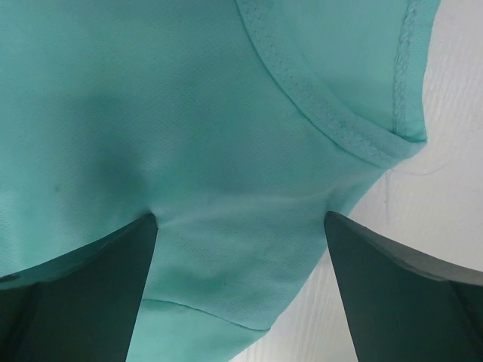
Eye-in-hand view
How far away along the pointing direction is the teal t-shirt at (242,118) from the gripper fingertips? Along the gripper's pointing direction, the teal t-shirt at (242,118) lies ahead of the fingertips by 0.02 m.
